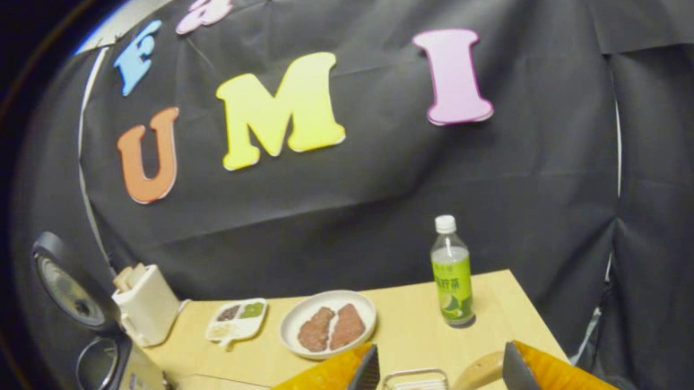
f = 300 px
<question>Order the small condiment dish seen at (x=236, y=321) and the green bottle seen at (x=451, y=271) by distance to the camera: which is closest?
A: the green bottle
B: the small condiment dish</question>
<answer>A</answer>
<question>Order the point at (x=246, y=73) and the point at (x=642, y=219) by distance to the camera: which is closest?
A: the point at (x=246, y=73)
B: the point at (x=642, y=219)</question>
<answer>B</answer>
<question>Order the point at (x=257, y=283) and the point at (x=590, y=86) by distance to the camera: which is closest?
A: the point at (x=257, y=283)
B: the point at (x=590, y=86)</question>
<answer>B</answer>
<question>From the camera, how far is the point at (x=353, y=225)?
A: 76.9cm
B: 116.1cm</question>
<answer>A</answer>
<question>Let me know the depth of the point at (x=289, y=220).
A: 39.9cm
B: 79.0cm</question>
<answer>B</answer>
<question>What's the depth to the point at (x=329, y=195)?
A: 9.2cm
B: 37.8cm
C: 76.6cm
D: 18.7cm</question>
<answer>C</answer>
